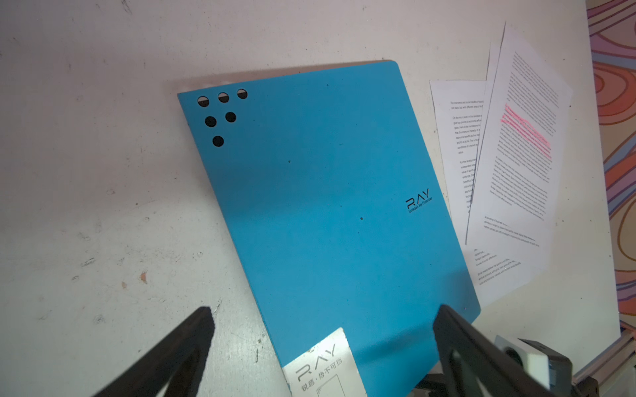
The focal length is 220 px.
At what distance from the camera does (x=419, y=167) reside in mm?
252

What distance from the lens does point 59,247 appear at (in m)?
0.150

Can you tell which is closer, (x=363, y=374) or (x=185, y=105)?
(x=185, y=105)

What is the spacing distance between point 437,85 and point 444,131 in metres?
0.057

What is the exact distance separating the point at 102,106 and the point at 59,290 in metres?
0.122

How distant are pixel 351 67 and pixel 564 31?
0.523 metres

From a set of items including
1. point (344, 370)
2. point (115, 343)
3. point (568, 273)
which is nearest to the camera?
point (115, 343)

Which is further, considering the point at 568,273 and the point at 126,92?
the point at 568,273

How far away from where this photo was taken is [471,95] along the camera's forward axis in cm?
31.9

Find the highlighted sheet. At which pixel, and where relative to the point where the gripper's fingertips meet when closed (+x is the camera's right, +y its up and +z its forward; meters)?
[516, 164], offset (0.314, 0.096, 0.258)

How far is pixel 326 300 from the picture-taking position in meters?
0.194

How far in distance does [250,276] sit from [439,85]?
12.31 inches

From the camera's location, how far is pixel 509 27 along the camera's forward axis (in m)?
0.363

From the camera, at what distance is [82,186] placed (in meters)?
0.155

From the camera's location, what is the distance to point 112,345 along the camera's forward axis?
0.518ft

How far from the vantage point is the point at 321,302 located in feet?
0.631

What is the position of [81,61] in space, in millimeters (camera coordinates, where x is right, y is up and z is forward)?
(-170, 90, 159)

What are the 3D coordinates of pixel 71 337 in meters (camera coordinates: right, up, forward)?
(-0.167, -0.090, 0.150)
